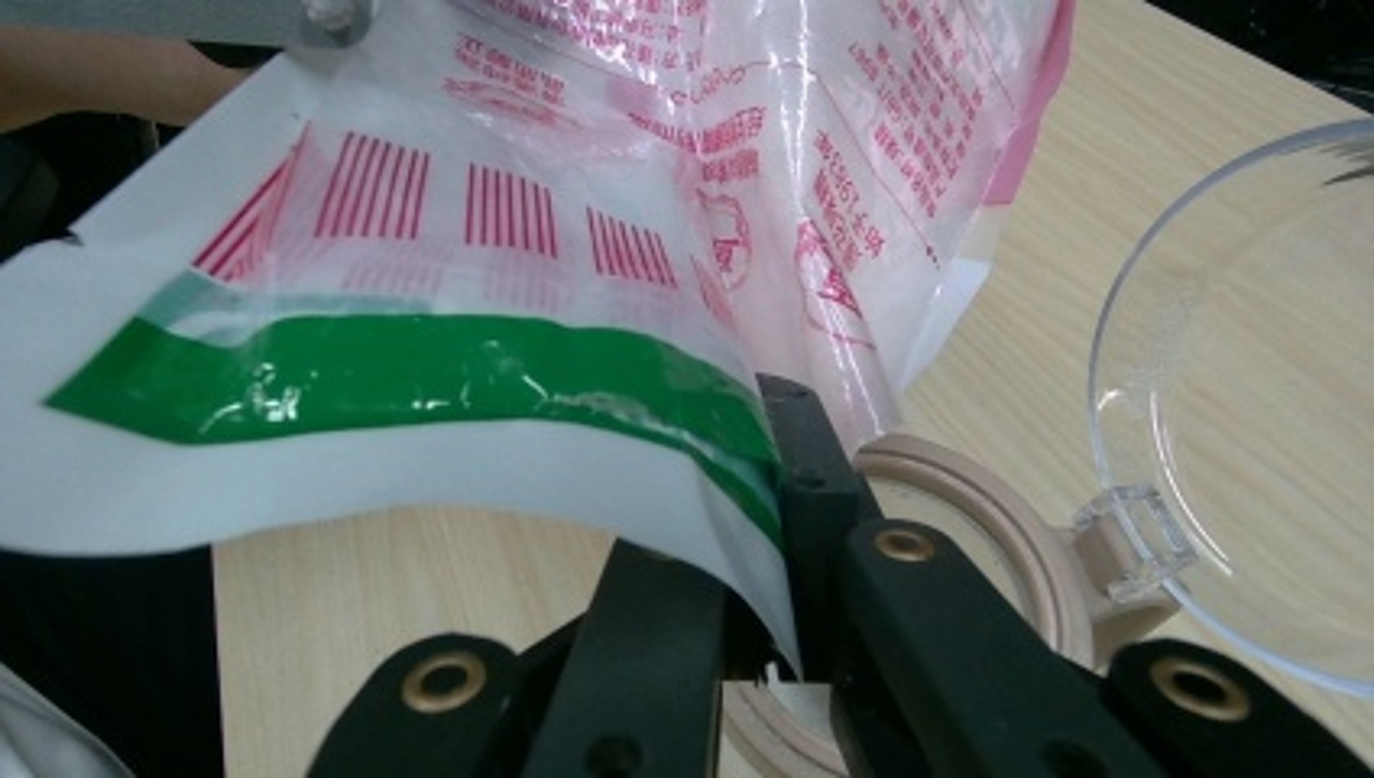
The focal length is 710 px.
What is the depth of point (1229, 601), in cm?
12.4
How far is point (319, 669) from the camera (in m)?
0.229
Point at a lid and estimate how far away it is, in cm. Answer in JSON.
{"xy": [1233, 345], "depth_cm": 28.9}
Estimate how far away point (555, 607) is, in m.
0.238
